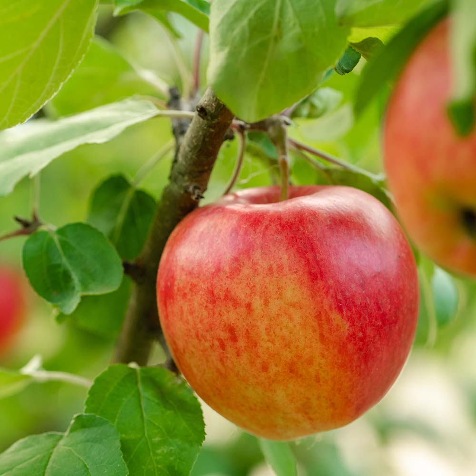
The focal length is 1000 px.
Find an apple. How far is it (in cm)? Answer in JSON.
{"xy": [288, 305], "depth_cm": 25.6}
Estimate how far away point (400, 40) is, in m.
0.21
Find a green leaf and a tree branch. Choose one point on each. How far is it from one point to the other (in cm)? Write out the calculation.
Green leaf: pixel (103, 81), depth ≈ 39.0 cm
Tree branch: pixel (169, 218), depth ≈ 30.7 cm
Gap across the image ≈ 6.3 cm
Depth gap = 39.0 - 30.7 = 8.3 cm
Distance = sqrt(gap across the image^2 + depth gap^2) = sqrt(6.3^2 + 8.3^2) = 10.4 cm
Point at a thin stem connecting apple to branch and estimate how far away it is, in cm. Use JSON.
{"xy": [282, 152], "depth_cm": 29.8}
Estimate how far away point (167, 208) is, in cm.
30.4
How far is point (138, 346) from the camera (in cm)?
34.1
